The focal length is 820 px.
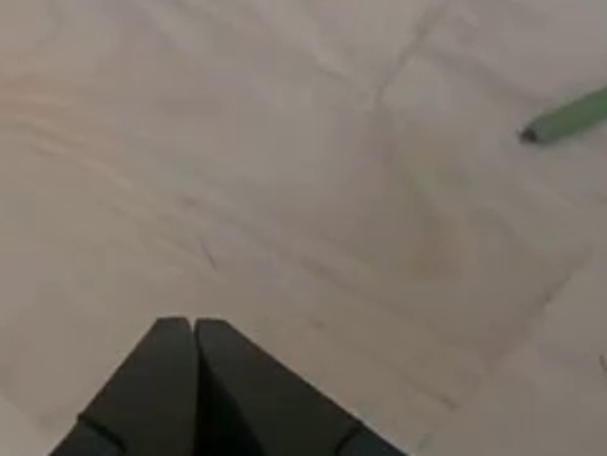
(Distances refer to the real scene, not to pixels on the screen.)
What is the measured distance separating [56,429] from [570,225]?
0.105m

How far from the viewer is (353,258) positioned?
0.155m

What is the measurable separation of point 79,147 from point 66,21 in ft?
0.085

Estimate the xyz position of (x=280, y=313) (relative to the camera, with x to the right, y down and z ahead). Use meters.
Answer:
(-0.005, 0.016, 0.157)

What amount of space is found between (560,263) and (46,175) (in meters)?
0.096

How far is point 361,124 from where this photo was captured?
153 mm

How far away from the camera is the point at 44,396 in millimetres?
164

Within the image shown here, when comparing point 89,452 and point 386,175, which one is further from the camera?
point 386,175

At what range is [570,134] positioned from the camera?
14.9 cm

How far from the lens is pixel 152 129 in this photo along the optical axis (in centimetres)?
15.8

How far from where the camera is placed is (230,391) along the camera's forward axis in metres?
0.082

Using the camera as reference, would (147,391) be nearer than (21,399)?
Yes

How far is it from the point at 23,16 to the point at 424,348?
102 mm

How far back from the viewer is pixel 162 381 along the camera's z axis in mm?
82

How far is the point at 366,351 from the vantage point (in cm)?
15.5

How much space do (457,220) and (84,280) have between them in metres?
0.072

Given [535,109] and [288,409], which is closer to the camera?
[288,409]

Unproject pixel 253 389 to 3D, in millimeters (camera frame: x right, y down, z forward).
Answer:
(-5, 16, 83)

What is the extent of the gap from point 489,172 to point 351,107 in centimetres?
2.6

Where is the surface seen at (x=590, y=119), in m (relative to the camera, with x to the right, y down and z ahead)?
(0.046, -0.018, 0.148)

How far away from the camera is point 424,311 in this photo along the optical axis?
15.4 cm
